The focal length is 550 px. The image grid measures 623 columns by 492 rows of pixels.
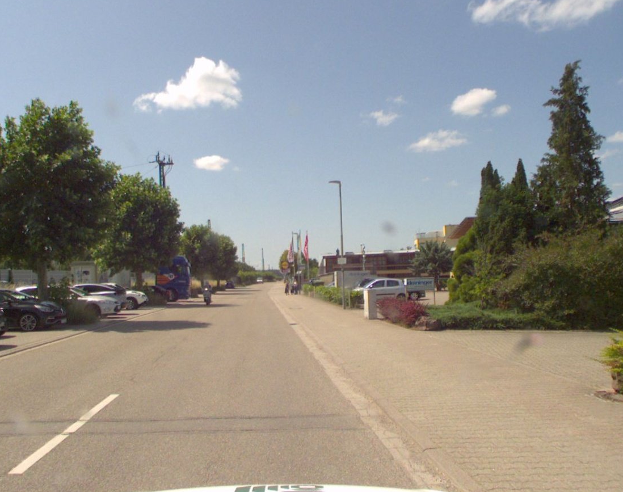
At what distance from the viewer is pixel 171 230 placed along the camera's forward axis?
125 feet

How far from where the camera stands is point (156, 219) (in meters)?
36.4

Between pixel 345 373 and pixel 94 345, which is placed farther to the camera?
pixel 94 345

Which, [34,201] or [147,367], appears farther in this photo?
[34,201]

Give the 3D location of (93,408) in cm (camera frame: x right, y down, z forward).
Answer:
(-267, 195, 641)

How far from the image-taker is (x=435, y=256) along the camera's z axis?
4907cm

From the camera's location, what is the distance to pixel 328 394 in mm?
7216

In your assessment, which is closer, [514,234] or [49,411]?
[49,411]

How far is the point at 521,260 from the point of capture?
17.3 meters

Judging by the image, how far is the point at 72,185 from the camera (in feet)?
66.2

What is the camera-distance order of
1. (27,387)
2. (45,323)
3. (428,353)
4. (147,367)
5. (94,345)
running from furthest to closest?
(45,323), (94,345), (428,353), (147,367), (27,387)

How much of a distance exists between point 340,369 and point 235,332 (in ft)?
25.9

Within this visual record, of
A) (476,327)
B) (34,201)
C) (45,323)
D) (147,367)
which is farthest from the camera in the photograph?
(34,201)

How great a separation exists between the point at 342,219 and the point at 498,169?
31.4 ft

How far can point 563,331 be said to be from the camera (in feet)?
48.6

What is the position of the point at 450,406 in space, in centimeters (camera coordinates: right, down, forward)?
(154, 180, 627)

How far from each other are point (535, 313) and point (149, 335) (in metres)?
11.0

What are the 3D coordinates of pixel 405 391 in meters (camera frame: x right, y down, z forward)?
(1.19, 1.87, 7.14)

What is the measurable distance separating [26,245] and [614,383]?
65.0 ft

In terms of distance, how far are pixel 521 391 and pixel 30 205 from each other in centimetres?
1762

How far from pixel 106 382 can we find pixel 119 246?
29.0 metres

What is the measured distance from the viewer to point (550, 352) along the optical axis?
35.7 feet

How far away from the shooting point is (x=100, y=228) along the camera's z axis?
21057mm
